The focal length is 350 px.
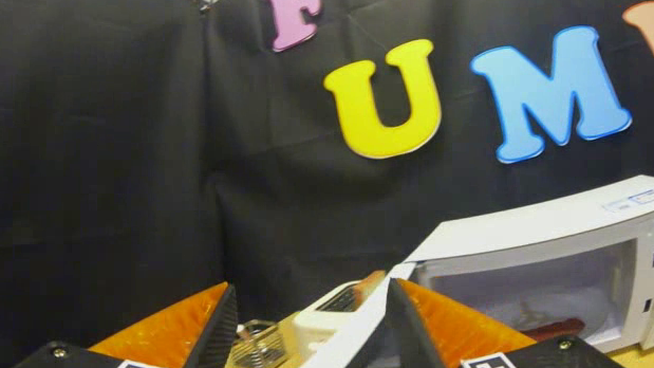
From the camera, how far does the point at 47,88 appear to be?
2.232ft

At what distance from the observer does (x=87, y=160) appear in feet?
2.526

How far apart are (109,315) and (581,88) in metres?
1.334

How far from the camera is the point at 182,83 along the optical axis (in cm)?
104.5

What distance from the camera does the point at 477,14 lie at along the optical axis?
0.734 m

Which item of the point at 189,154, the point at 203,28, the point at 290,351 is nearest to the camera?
the point at 290,351

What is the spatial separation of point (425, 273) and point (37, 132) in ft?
3.082

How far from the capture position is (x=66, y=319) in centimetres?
63.3

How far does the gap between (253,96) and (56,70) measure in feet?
2.080

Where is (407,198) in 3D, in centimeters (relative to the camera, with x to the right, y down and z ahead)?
(19.2, 4.2, 81.4)

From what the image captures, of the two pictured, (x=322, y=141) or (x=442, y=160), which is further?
(x=322, y=141)

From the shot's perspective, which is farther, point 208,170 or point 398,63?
point 208,170

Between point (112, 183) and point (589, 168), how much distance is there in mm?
1183

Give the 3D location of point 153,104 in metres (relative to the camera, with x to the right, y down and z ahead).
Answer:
(-0.538, -0.274, 0.952)

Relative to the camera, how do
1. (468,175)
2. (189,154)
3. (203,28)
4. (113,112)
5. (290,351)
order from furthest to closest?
(203,28)
(189,154)
(113,112)
(468,175)
(290,351)

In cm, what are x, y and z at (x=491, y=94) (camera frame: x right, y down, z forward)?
(39.0, -22.9, 72.2)

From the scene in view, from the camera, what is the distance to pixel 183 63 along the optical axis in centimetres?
105.8

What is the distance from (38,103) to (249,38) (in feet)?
2.437

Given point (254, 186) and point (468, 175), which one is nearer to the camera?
point (468, 175)

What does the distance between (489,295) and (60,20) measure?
1.276 meters

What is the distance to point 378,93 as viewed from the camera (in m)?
0.860

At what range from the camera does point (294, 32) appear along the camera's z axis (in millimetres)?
1003

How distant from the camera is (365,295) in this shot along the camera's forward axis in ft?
1.594
